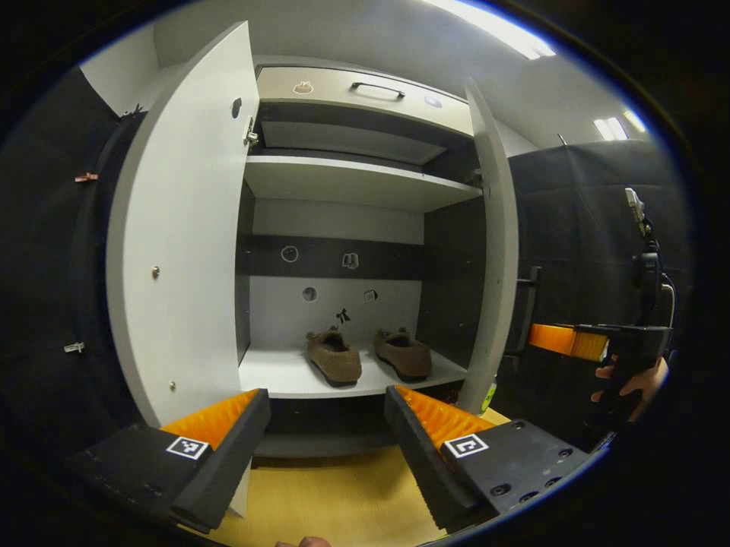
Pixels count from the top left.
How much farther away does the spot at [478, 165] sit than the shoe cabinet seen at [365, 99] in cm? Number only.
8.6

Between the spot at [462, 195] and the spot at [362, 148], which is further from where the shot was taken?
spot at [362, 148]

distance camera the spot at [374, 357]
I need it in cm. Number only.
55.0

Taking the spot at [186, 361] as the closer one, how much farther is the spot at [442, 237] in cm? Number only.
47.6

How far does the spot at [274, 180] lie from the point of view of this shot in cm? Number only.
44.1

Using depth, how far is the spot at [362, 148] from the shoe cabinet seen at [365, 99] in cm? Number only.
22.3

